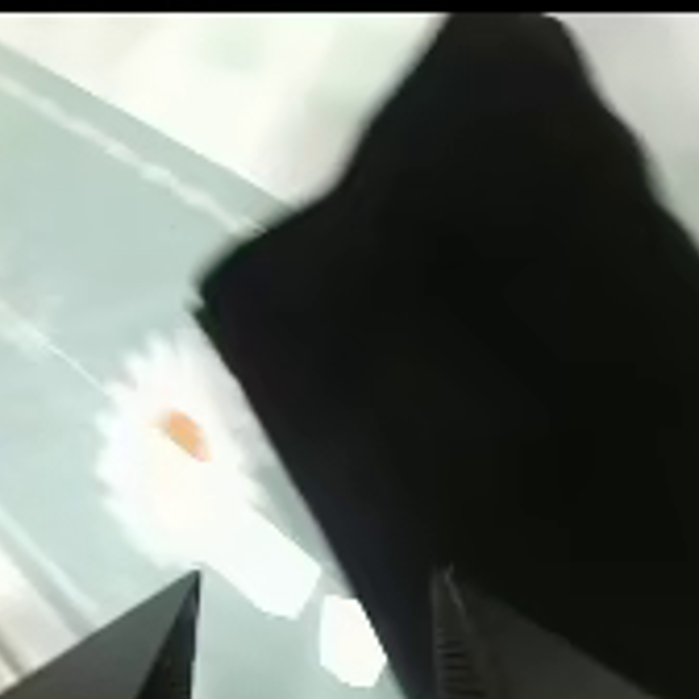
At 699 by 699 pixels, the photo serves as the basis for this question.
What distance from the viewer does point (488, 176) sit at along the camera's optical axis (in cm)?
34.9

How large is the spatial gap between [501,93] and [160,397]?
234 mm

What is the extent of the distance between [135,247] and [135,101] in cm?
7.2

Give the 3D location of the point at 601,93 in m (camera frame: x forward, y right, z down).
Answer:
(0.331, 0.084, -0.086)

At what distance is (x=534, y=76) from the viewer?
341 mm

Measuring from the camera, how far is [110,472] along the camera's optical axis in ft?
1.693

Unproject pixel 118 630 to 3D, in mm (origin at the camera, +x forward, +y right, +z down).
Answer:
(156, -39, 47)

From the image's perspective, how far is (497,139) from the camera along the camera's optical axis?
0.348 metres

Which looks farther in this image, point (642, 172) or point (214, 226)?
point (214, 226)

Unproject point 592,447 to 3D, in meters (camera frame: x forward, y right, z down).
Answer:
(0.325, 0.082, 0.033)

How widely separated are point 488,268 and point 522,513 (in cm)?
8.8

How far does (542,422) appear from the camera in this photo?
1.094 feet

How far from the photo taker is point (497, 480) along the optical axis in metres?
0.339

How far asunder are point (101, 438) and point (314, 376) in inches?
7.49

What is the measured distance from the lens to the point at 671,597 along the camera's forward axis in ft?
1.020

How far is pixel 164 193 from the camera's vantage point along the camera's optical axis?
0.475 meters

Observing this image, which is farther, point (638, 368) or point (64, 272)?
point (64, 272)

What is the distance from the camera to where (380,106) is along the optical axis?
1.271 ft

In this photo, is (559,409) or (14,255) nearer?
(559,409)

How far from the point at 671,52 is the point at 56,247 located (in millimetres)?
348

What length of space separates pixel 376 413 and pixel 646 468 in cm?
10.0
